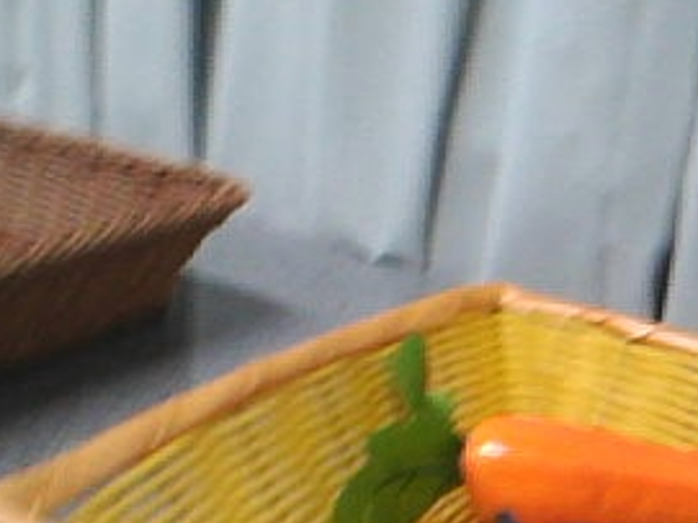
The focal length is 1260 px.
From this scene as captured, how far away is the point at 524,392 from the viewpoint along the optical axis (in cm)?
53.4

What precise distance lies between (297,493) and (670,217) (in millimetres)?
324

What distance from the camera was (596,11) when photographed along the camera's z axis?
25.80 inches

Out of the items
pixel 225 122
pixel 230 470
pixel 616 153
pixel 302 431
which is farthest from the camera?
pixel 225 122

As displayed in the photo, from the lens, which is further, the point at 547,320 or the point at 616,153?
the point at 616,153

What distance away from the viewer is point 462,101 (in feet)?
2.504

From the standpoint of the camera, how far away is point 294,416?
17.32 inches

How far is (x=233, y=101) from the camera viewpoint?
2.753 feet

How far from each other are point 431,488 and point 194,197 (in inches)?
10.37

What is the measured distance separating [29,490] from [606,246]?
40.8 cm

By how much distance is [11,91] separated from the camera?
3.160 ft

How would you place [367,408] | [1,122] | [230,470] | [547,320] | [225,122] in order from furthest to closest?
[225,122], [1,122], [547,320], [367,408], [230,470]

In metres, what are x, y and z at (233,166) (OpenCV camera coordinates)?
(-0.075, -0.063, 0.855)

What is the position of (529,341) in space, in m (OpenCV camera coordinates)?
(0.077, 0.035, 0.539)

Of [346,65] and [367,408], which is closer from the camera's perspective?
[367,408]

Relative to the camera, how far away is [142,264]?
1.986ft

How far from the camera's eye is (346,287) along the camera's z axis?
2.418ft

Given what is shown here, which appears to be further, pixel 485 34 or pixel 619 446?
pixel 485 34

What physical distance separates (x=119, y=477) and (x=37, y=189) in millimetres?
378

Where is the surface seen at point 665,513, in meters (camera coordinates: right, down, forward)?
(0.114, 0.091, 0.444)

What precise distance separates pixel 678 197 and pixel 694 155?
27 millimetres

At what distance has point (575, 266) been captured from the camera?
704 millimetres

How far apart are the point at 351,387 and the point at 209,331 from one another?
0.645ft
